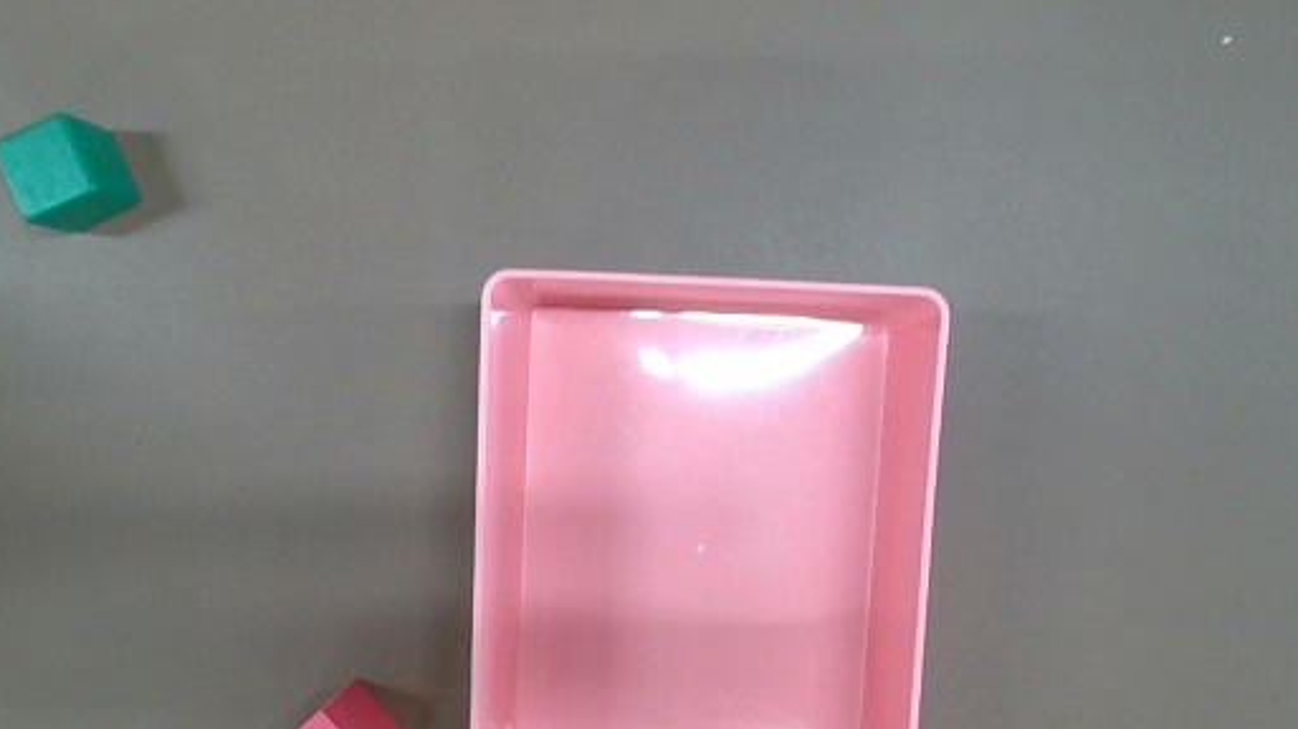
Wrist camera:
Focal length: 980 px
Prompt: how wide the green cube at (67, 173) is? Measure in inches.
Response: 2.6

